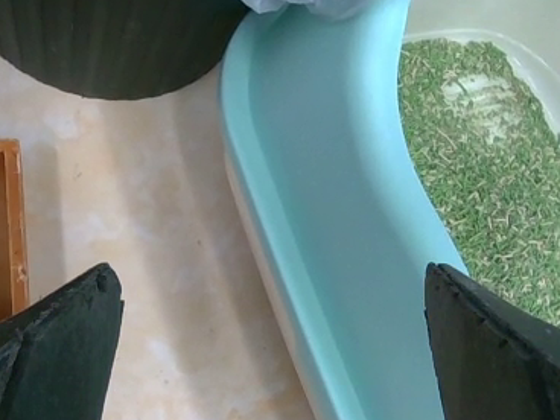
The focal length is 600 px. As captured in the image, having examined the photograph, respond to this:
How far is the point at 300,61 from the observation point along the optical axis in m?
0.25

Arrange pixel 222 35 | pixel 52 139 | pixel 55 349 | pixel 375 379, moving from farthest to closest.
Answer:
1. pixel 52 139
2. pixel 222 35
3. pixel 375 379
4. pixel 55 349

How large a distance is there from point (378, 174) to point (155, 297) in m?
0.17

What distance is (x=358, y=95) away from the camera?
0.728 ft

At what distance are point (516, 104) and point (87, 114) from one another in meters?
0.32

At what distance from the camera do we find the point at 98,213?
1.098 feet

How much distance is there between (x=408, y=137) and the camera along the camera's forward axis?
1.372ft

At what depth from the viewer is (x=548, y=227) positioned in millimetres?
409

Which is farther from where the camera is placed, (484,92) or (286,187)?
(484,92)

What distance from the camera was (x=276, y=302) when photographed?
28.6 centimetres

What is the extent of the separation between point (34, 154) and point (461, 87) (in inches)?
12.11

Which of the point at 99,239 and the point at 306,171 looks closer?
the point at 306,171

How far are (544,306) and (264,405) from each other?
0.19 meters

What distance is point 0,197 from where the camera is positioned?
314mm

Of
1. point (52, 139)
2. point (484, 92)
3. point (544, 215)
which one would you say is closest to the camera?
point (52, 139)

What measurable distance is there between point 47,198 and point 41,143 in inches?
1.29

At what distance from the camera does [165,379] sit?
32.4cm

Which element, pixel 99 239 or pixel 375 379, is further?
pixel 99 239

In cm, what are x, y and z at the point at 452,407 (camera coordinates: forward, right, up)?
(12.6, 3.6, -4.1)

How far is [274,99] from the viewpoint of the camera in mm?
266

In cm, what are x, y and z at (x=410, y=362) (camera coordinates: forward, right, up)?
(23.3, 5.1, -6.0)

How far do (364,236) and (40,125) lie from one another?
207mm

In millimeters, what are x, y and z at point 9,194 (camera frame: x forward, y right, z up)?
(275, -127, 7)
